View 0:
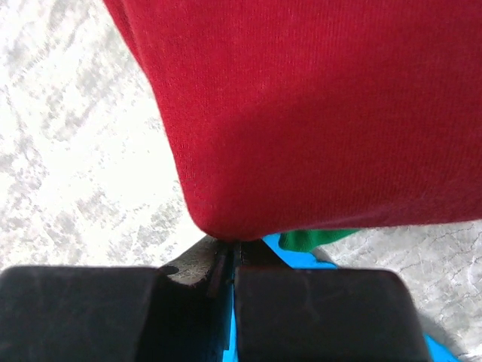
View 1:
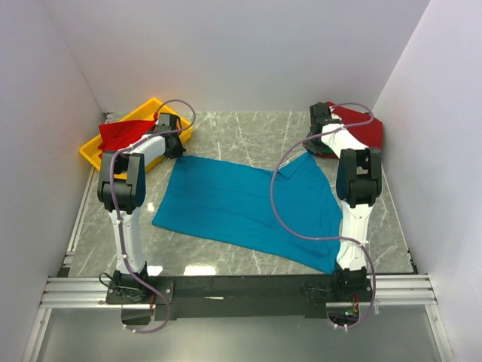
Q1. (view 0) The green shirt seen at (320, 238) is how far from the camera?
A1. 14.6 cm

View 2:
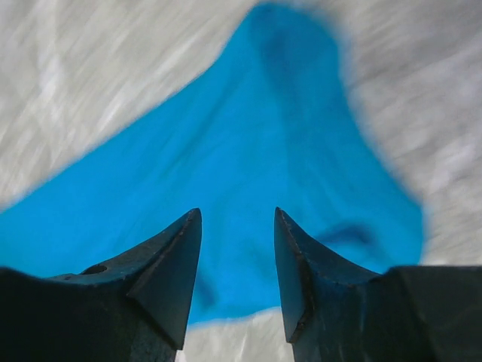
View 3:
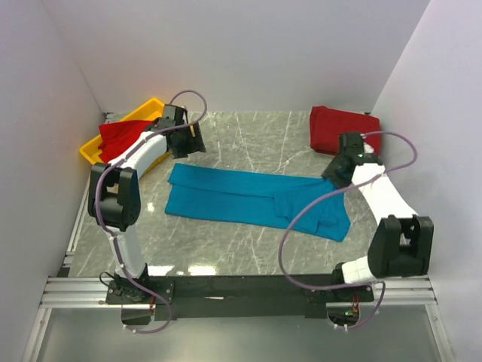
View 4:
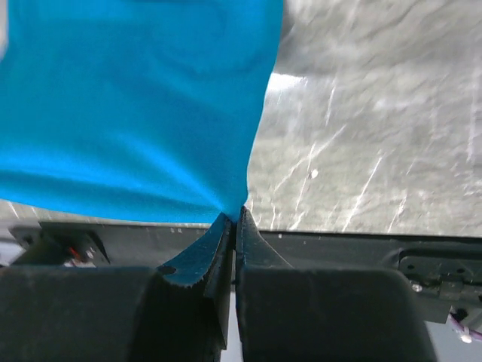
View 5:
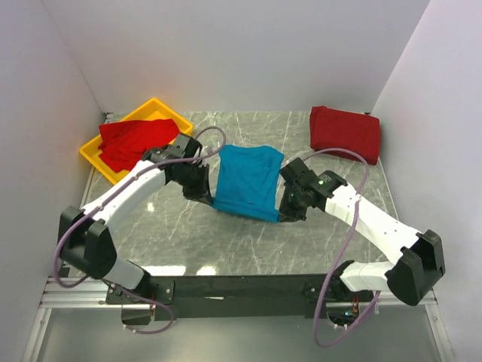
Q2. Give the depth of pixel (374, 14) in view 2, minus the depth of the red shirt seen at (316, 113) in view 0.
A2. 11.3 cm

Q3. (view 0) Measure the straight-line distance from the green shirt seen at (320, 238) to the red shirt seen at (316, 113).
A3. 8.5 cm

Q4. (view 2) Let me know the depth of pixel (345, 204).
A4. 24.5 cm

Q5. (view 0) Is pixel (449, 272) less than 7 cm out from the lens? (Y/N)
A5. N

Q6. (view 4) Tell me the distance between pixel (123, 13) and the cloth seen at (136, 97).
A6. 6.3 cm

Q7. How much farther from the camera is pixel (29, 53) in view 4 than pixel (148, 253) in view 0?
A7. 5.9 cm

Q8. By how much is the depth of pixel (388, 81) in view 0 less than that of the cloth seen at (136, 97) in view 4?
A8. 16.1 cm

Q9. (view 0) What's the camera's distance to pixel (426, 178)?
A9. 7.5 cm

